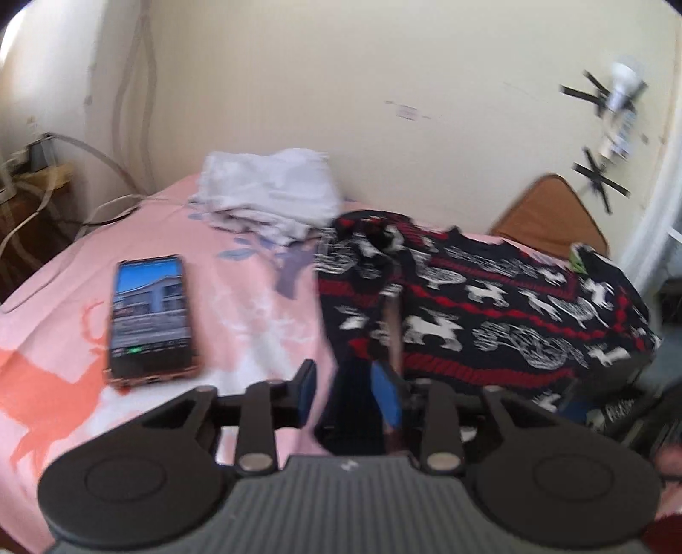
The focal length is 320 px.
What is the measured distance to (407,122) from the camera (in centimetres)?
53.0

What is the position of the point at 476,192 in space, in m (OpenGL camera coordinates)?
(0.267, 0.211, -0.608)

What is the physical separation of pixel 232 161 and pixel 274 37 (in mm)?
269

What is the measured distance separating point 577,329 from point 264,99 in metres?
0.648

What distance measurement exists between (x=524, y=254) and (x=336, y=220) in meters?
0.388

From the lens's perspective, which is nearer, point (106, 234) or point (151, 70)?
point (106, 234)

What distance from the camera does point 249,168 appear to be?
1.409ft

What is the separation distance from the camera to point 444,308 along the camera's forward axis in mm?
340

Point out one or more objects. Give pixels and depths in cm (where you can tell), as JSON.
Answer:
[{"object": "black sleeve cuff", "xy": [349, 409]}, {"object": "wooden headboard", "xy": [550, 213], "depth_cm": 61.3}, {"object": "phone", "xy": [148, 315], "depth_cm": 22.1}, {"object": "crumpled white garment", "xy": [268, 195], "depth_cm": 40.9}, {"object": "pink bed sheet", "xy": [256, 307], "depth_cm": 28.0}]

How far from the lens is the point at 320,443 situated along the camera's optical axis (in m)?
0.179

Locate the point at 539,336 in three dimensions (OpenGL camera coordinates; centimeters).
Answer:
(23.2, -5.2, -33.6)

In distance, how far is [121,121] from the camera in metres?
0.448

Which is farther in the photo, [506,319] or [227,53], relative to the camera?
[227,53]

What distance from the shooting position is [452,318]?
1.066 feet

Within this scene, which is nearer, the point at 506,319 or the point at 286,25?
the point at 506,319

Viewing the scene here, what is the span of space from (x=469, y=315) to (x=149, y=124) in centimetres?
67.3

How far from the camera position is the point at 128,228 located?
13.00 inches

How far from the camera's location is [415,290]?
35.5cm
